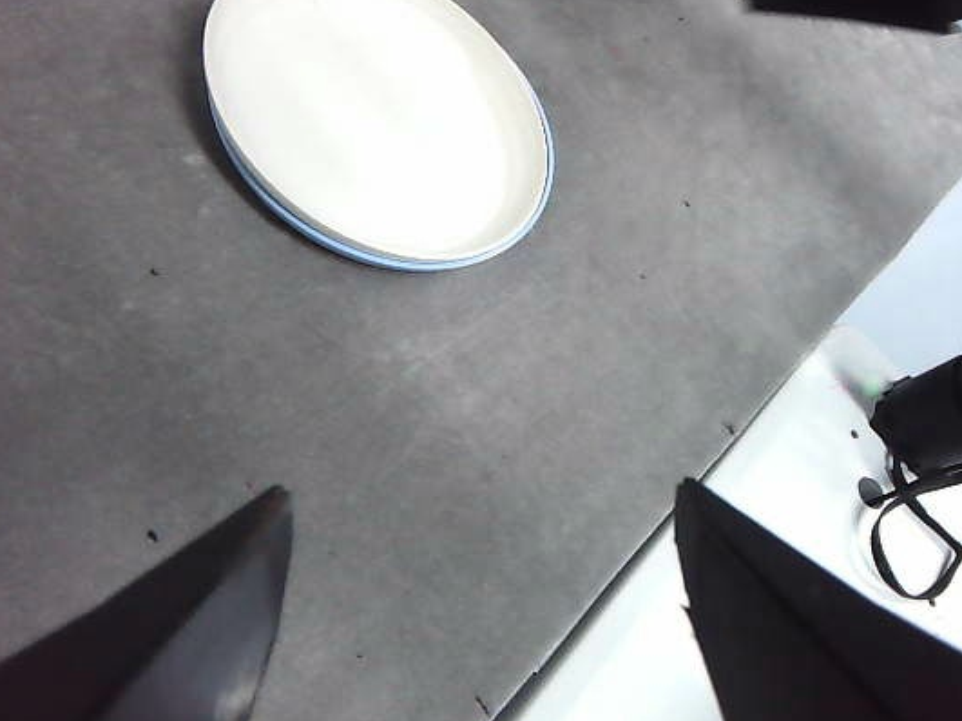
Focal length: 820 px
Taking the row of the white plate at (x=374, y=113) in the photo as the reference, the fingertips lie below it.
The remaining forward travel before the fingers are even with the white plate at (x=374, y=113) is 38.7 cm.
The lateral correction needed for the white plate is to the left.
